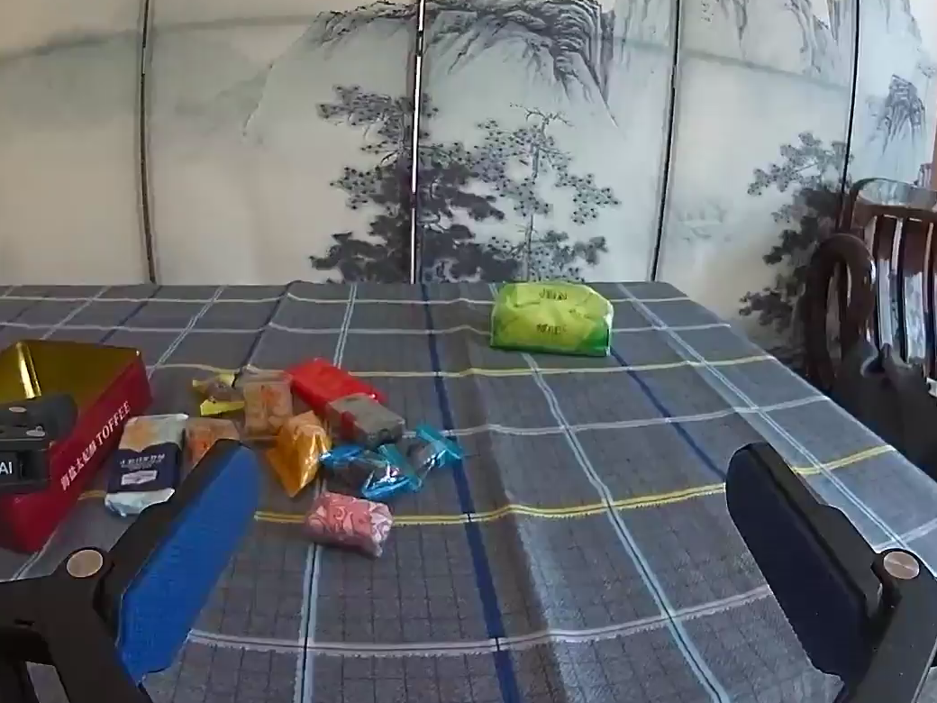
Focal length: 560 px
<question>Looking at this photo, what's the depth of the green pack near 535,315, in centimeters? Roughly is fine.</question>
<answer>The green pack near 535,315 sits about 61 cm away.</answer>
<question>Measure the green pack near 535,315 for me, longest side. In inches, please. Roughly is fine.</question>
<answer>around 5 in</answer>
